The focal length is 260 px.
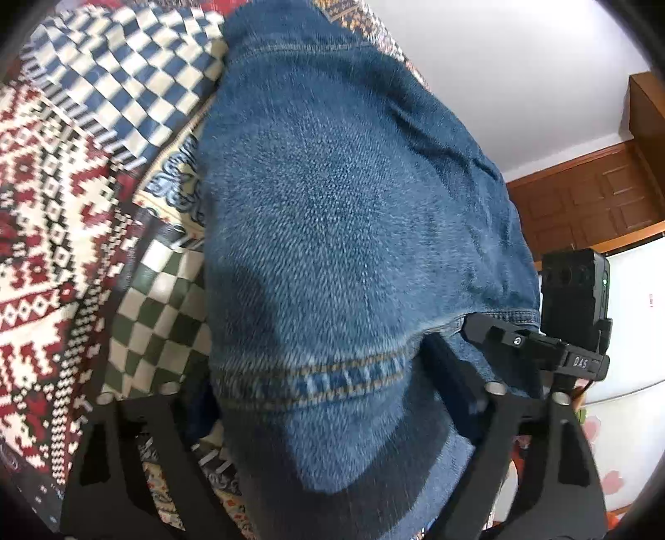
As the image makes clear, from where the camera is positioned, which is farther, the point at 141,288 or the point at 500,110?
the point at 500,110

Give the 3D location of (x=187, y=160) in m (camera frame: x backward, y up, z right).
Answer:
(-0.101, 0.052, -0.070)

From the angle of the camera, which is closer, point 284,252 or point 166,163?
point 284,252

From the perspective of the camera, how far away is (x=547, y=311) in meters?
0.183

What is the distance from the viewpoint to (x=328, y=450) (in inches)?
2.47

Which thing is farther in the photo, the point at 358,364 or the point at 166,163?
the point at 166,163

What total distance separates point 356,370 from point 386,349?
1.3cm

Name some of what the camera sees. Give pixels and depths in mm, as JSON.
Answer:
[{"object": "green-and-white checked panel", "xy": [162, 312], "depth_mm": 88}]

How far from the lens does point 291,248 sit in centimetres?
7.5

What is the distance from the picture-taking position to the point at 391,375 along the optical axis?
0.254 ft

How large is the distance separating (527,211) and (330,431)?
2.211 meters

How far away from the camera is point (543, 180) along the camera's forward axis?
1.471m

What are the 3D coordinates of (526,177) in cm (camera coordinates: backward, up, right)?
(-160.4, 76.0, 164.5)

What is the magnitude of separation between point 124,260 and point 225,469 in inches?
4.18

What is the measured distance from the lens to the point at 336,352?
2.74 inches

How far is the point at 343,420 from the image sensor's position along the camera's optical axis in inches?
2.63

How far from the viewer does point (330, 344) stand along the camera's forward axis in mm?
70

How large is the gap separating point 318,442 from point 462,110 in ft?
5.784
